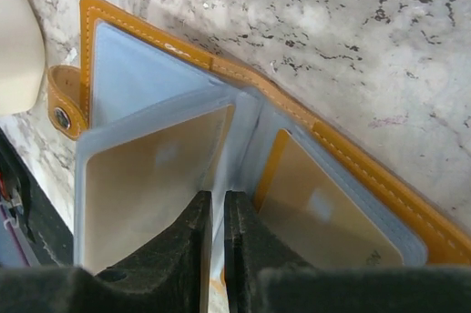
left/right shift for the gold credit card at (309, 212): right: 2.8 cm
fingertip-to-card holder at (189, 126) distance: 3.6 cm
